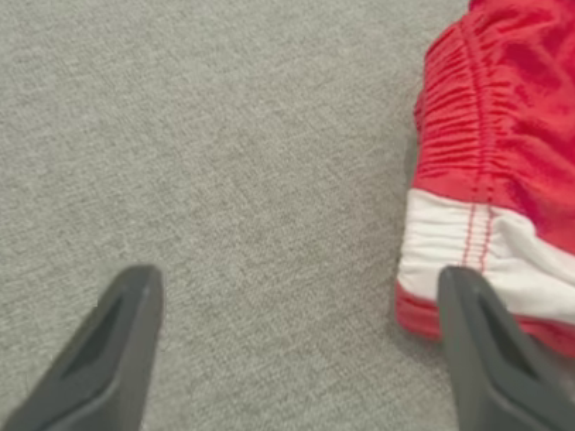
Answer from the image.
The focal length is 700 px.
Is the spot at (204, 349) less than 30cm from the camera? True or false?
True
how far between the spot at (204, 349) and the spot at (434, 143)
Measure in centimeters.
About 7.2cm
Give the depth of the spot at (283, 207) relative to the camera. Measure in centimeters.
About 19.0cm
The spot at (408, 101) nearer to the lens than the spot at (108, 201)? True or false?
False
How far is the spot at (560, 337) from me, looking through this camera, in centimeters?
About 14.7cm
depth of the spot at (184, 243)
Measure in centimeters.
About 17.9cm
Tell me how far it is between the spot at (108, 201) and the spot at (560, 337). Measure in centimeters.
About 11.9cm
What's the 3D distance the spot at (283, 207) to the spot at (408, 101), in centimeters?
About 6.7cm
